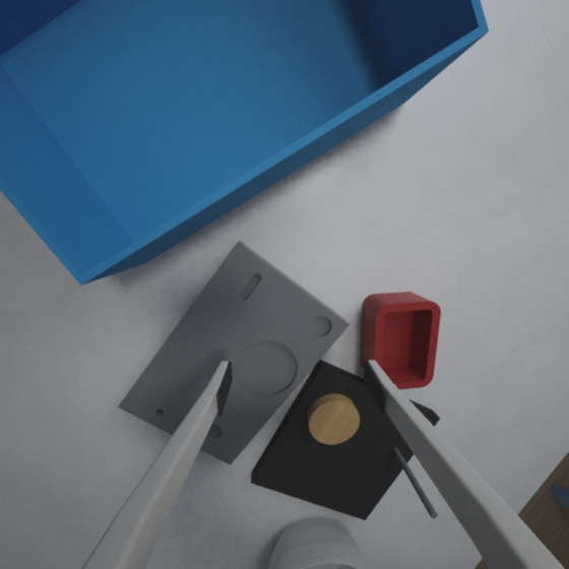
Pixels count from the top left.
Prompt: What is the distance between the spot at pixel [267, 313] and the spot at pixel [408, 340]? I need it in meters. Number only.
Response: 0.132

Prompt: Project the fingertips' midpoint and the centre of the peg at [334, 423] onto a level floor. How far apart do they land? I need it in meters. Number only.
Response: 0.091

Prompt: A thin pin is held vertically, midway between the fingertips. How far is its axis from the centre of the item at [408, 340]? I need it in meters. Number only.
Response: 0.093

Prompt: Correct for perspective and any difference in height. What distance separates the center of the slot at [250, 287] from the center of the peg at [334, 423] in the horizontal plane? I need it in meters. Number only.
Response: 0.144

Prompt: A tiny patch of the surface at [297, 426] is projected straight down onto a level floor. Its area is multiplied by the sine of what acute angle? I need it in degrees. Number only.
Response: 90

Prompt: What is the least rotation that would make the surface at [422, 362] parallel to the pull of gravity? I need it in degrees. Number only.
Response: 1

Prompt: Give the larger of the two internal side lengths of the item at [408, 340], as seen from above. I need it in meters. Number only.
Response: 0.064

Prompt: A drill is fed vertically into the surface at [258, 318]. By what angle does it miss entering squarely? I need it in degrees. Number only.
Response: 0

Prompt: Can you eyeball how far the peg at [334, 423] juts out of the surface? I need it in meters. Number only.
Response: 0.009

